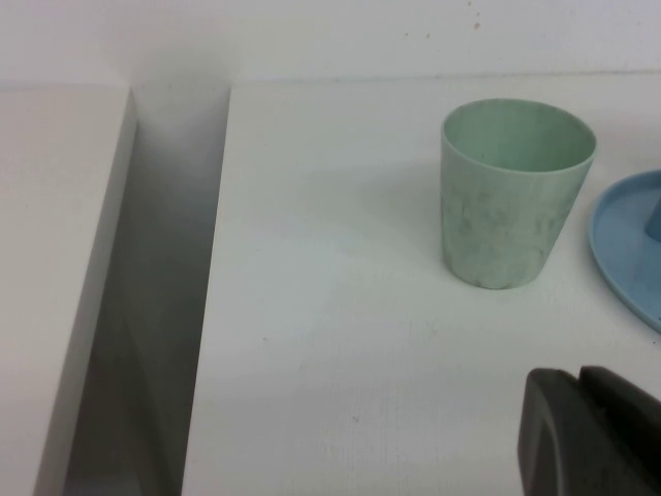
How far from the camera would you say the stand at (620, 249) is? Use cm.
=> 39.8 cm
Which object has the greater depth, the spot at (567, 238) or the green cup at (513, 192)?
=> the spot at (567, 238)
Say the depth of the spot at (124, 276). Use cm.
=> 76.7 cm
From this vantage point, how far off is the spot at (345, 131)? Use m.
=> 0.534 m
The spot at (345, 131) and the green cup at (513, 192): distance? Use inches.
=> 9.8 in
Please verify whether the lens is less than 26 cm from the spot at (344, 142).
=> no
